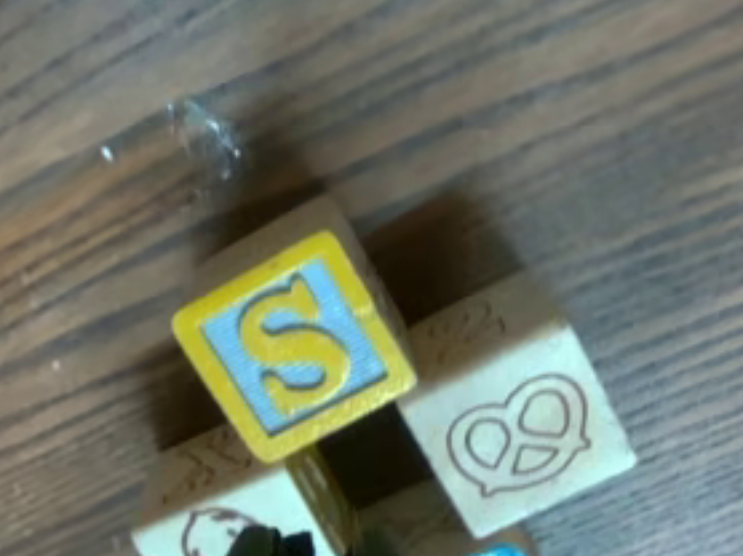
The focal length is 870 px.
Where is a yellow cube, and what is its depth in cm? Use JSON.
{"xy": [287, 332], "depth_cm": 13.7}
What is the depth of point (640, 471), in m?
0.17
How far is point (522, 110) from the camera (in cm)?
15.5
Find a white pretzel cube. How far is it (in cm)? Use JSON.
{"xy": [509, 410], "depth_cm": 13.8}
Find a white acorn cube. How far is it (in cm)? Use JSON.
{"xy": [217, 493], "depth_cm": 14.6}
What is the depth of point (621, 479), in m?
0.17
